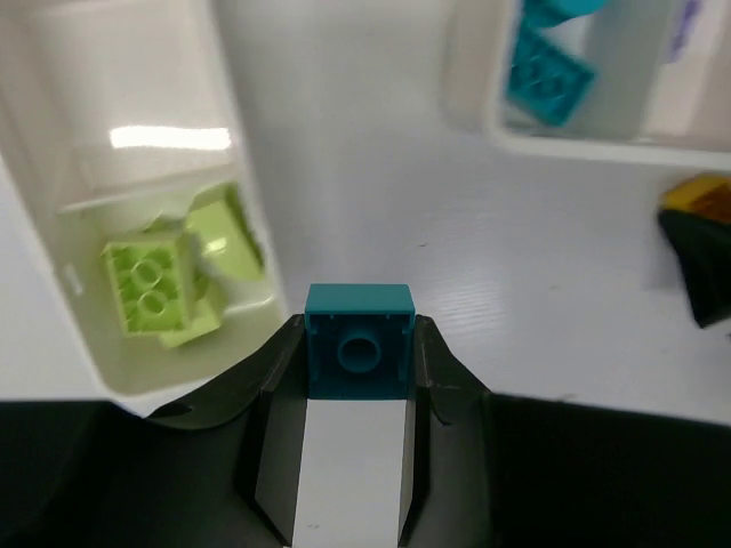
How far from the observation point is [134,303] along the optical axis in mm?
219

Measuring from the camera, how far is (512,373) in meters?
0.330

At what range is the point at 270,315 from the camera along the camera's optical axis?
0.266 meters

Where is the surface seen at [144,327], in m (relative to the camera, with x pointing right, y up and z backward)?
(-0.110, -0.024, -0.222)

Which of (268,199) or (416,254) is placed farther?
(416,254)

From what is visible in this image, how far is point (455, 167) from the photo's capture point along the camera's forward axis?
267 millimetres

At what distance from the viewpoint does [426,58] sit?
24.3 centimetres

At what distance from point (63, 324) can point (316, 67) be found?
0.678ft

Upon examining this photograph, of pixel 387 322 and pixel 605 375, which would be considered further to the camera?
pixel 605 375

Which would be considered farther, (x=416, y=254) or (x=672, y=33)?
(x=416, y=254)

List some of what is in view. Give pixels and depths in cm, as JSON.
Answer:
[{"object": "teal lego", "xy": [359, 340], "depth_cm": 12.4}, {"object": "small white tray", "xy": [69, 285], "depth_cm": 20.3}]

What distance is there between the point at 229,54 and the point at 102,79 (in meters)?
0.063

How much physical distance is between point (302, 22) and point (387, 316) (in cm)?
17.8

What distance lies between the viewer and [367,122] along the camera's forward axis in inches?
9.84

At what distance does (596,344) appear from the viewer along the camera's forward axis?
1.097 ft

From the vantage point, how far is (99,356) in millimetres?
217

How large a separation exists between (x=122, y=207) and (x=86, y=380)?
11.5 cm

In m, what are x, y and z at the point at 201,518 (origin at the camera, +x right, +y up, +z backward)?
(-0.015, -0.021, -0.040)
